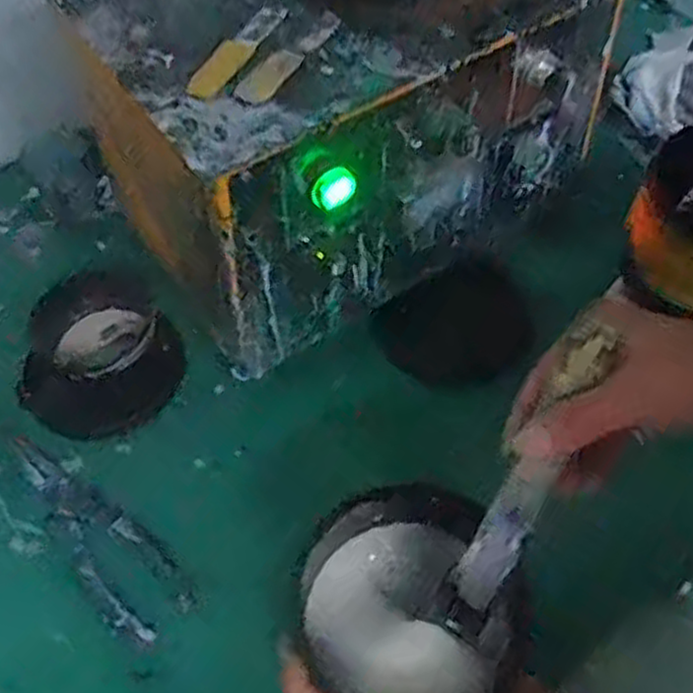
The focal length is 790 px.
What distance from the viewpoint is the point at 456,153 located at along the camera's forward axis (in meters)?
0.544

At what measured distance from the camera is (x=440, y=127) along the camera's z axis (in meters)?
0.519

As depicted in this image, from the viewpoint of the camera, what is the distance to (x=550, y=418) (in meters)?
0.388

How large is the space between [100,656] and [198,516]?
106mm

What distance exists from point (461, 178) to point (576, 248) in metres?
0.171

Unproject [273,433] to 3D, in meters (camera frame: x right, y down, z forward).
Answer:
(-0.054, 0.064, 0.588)

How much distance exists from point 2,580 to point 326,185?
0.325 meters

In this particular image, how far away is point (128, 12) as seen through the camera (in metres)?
0.503

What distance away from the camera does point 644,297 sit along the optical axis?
0.651 meters

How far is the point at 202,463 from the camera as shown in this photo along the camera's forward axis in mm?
579

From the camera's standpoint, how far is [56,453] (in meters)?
0.578

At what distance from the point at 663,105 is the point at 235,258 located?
0.491 meters

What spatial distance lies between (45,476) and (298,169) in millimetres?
286

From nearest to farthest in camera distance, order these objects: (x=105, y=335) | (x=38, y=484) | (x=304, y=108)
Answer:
1. (x=304, y=108)
2. (x=38, y=484)
3. (x=105, y=335)

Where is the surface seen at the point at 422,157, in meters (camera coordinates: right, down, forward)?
(0.052, -0.129, 0.530)

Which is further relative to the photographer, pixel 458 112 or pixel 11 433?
pixel 11 433

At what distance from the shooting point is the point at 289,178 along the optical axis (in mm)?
469

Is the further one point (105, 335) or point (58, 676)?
point (105, 335)

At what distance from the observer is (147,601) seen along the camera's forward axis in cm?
50.5

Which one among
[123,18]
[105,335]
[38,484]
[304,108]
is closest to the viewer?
[304,108]

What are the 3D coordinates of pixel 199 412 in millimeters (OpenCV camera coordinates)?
(-112, 50, 607)

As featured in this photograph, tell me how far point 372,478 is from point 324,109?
0.257 meters
